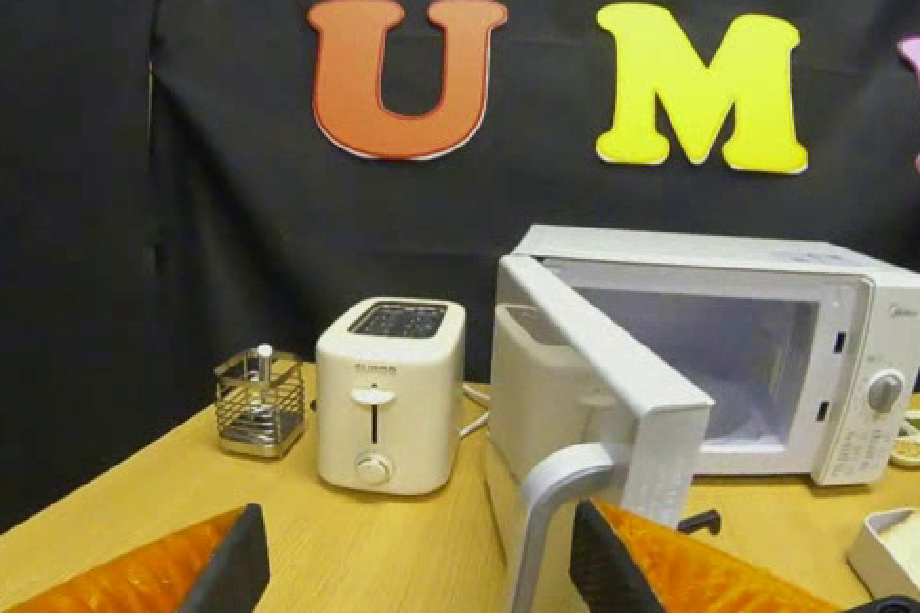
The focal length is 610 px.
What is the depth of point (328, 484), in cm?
49.7
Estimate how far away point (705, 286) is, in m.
0.455
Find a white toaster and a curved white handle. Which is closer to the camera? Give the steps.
White toaster: at (393, 343), depth ≈ 48.2 cm
Curved white handle: at (578, 471), depth ≈ 19.7 cm
Depths: 19.7 < 48.2
Closer: curved white handle
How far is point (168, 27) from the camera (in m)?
0.838
